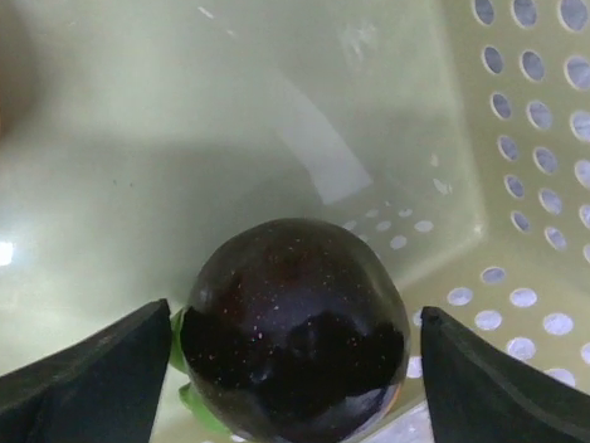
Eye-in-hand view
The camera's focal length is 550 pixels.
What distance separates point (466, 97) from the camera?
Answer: 18.1cm
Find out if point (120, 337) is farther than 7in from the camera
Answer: Nope
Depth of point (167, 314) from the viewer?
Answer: 14.3cm
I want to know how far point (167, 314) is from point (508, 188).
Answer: 12.0cm
